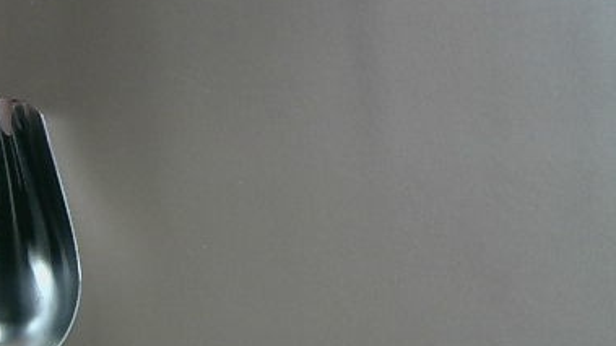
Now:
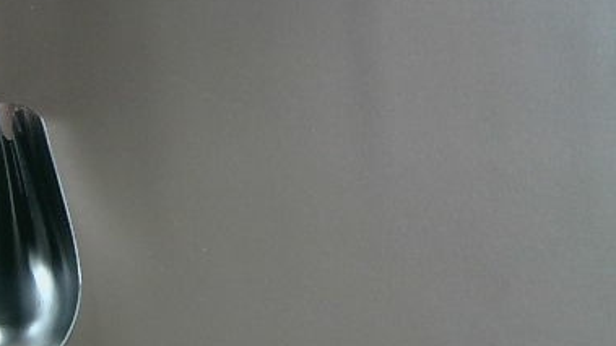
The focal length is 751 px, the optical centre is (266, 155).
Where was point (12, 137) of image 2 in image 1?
[11, 133]
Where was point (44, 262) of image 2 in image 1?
[44, 258]
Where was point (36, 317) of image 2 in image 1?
[36, 314]
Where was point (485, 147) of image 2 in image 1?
[487, 143]
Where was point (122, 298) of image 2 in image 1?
[122, 294]
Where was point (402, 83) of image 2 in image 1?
[404, 79]
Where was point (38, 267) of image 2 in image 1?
[37, 263]
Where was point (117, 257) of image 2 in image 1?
[117, 254]
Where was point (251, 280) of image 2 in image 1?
[252, 277]
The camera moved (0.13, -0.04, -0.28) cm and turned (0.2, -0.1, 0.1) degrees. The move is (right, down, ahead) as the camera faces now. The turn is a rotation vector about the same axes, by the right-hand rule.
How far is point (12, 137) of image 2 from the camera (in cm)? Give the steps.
Match in image 1: (11, 133)
Lens distortion: small
With the camera's turn undone = (11, 133) rotated by (-0.2, 0.1, -0.1) degrees = (12, 136)
Shift in y = 136 - 137 = -1 px, too small to triangulate
Estimated depth ~ 38.9 cm
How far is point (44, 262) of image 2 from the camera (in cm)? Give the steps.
Match in image 1: (44, 258)
Lens distortion: small
With the camera's turn undone = (44, 258) rotated by (-0.2, 0.1, -0.1) degrees = (45, 261)
Shift in x = 45 - 44 = 1 px, too small to triangulate
Estimated depth ~ 37.8 cm
